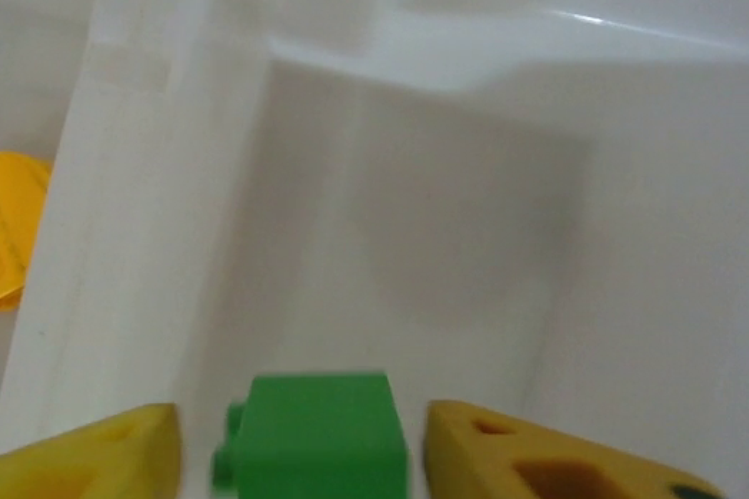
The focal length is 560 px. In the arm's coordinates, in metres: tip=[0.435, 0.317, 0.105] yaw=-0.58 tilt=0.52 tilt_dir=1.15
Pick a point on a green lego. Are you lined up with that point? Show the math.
Green lego: pixel (310, 456)
Where the gripper would land: (302, 433)
Error right in the image ≈ 0.003 m
Error up in the image ≈ 0.001 m
Image right, in the arm's axes = (cos(yaw), sin(yaw)) = (cos(-0.58), sin(-0.58)) = (0.836, -0.548)
Image up, in the arm's axes = (-sin(yaw), cos(yaw)) = (0.548, 0.836)
Move = error right × image right + error up × image up = 0.003 × (0.836, -0.548) + 0.001 × (0.548, 0.836) = (0.003, -0.001) m
New position = tip + move = (0.435, 0.317) + (0.003, -0.001) = (0.438, 0.316) m
Distance to move = √(0.003² + (-0.001)²) = 0.003 m
Lined up (within 0.02 m)? 0.003 < 0.02, so yes
